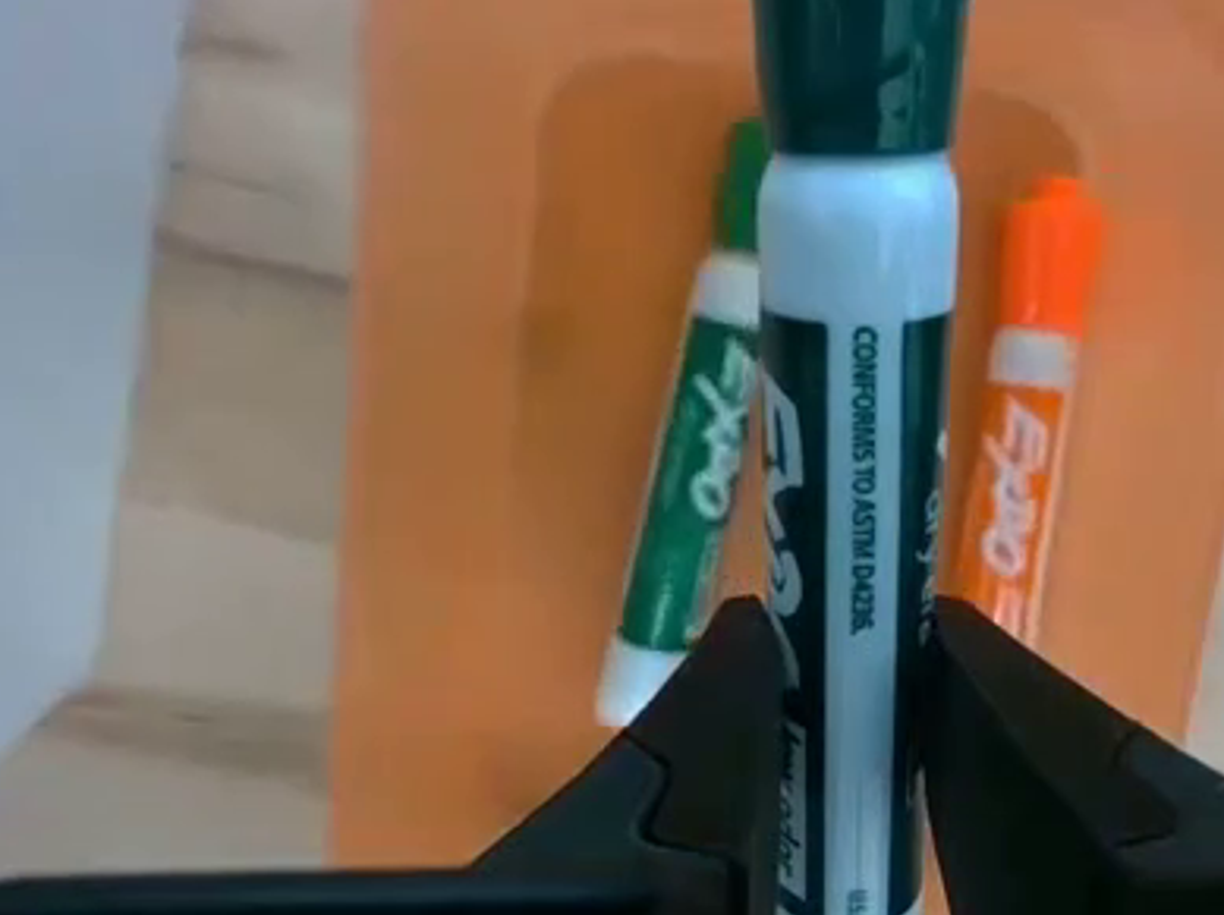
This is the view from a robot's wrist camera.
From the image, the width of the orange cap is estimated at 1.8 cm.
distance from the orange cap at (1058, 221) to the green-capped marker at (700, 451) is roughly 7.7 cm
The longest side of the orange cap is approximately 2.8 cm.
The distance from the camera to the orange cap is 18.5 cm.
